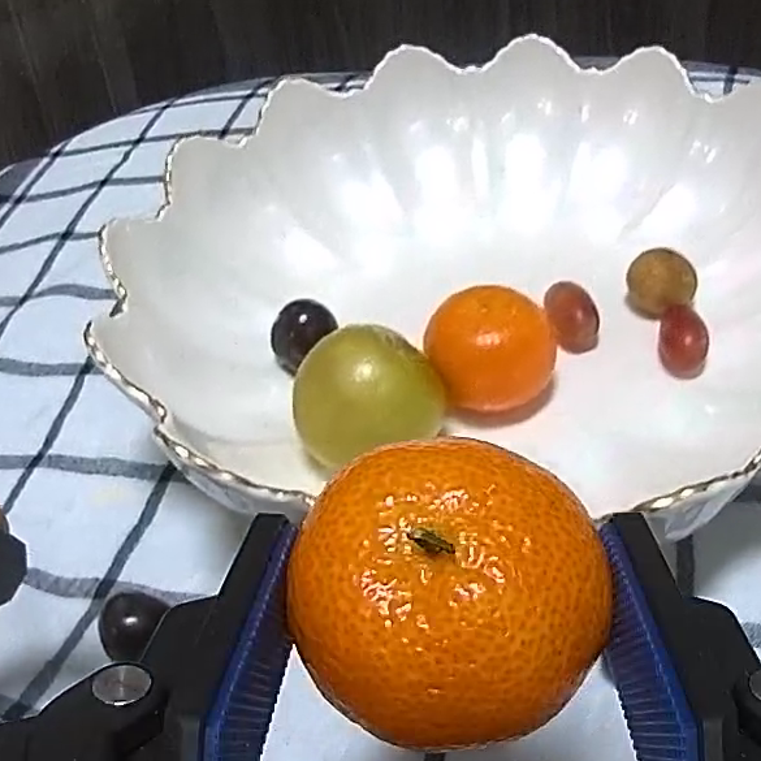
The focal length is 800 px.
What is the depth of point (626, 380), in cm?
28.3
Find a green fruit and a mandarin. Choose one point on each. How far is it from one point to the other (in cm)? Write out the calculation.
Green fruit: at (367, 392), depth ≈ 23.5 cm
Mandarin: at (446, 586), depth ≈ 9.5 cm
Gap in the image plane ≈ 2.6 cm
Depth gap = 23.5 − 9.5 = 14.0 cm
Total distance = √(gap in the image plane² + depth gap²) = √(2.6² + 14.0²) = 14.2 cm
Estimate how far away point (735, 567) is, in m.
0.224
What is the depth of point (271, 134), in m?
0.353
